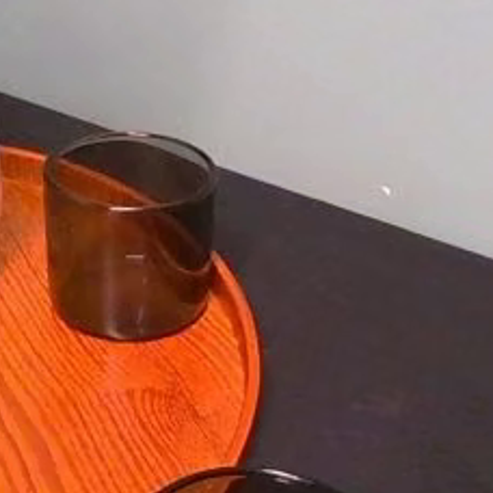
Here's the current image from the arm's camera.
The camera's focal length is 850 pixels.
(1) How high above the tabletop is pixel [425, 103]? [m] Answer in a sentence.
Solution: Measured up from the tabletop, pixel [425, 103] is at 0.060m.
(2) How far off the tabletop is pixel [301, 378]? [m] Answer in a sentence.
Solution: Pixel [301, 378] is 0.000m above the tabletop.
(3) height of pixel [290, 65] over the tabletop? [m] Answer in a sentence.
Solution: Pixel [290, 65] is 0.060m above the tabletop.
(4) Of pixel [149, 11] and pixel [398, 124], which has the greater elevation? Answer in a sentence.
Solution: The one that's higher is pixel [149, 11].
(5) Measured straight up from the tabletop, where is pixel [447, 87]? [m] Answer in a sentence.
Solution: Relative to the tabletop, the height of pixel [447, 87] is 0.069m.
